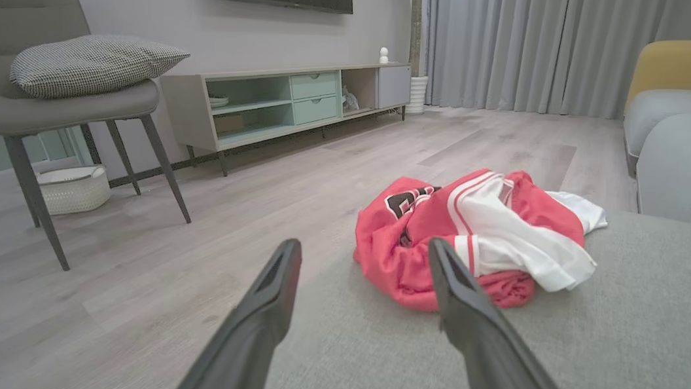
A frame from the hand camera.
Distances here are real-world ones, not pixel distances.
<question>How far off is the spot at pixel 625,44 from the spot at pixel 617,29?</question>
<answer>It's about 0.16 metres.</answer>
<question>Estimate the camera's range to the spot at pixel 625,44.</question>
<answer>I'd estimate 2.76 metres.</answer>
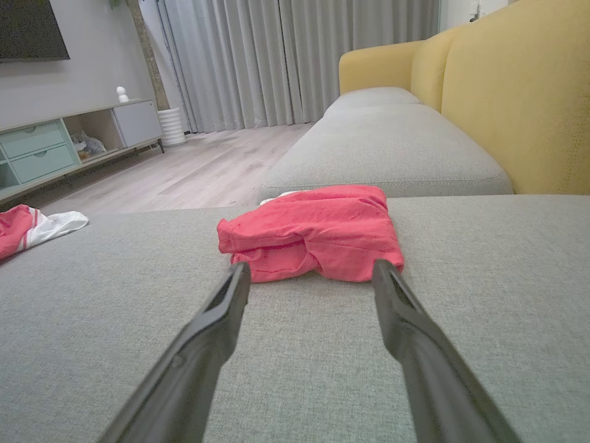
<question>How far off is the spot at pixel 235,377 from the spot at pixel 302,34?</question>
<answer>It's about 3.87 metres.</answer>
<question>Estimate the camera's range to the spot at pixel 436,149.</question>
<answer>I'd estimate 0.70 metres.</answer>
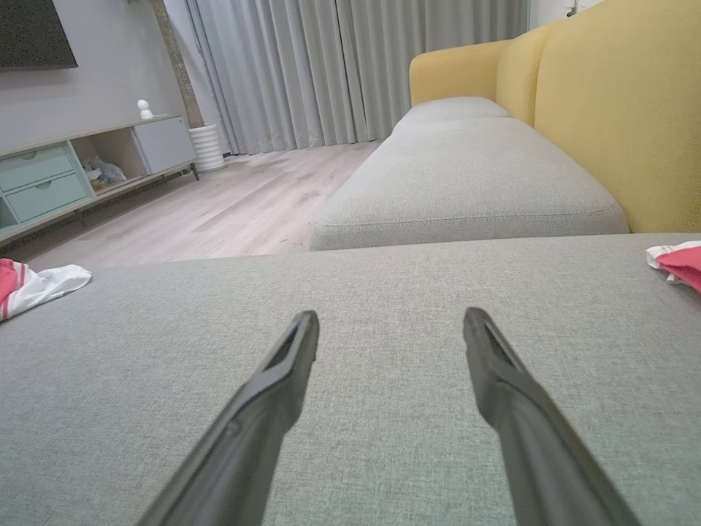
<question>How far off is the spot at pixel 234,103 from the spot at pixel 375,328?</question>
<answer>It's about 4.18 metres.</answer>
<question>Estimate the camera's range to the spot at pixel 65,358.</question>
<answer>I'd estimate 0.31 metres.</answer>
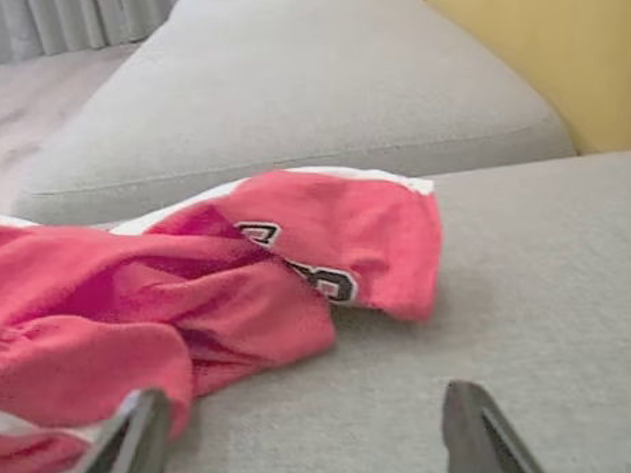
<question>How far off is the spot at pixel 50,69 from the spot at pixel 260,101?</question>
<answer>It's about 2.97 metres.</answer>
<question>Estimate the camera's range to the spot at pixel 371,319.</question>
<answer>I'd estimate 0.28 metres.</answer>
